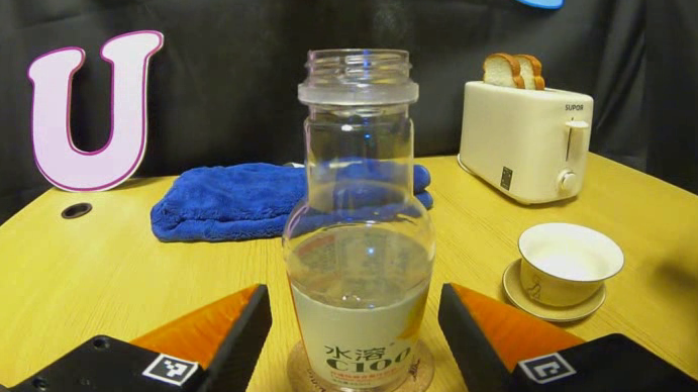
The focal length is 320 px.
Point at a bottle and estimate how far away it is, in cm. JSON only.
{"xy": [358, 229], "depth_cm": 10.0}
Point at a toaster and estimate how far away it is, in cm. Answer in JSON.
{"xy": [523, 143], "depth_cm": 37.4}
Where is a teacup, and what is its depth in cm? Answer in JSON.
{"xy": [573, 258], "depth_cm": 20.7}
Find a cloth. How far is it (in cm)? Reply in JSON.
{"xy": [227, 202], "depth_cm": 35.5}
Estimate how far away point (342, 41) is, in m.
0.49
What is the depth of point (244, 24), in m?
0.44
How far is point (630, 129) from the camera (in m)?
0.67
